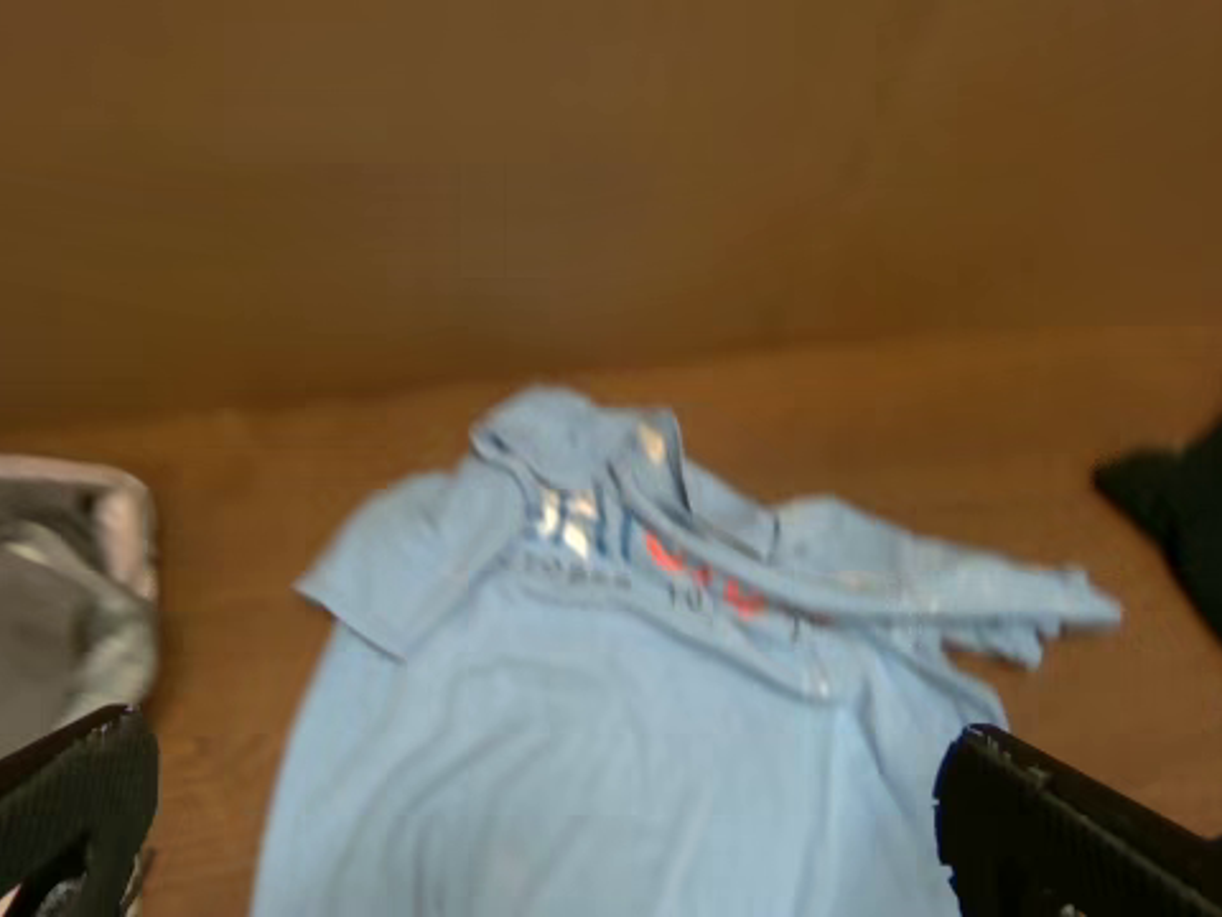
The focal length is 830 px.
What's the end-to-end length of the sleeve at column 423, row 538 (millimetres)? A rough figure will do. about 148 mm
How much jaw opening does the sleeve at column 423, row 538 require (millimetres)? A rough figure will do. about 100 mm
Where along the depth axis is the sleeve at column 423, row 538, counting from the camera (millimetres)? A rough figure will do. about 599 mm
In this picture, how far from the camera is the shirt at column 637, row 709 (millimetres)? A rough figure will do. about 550 mm
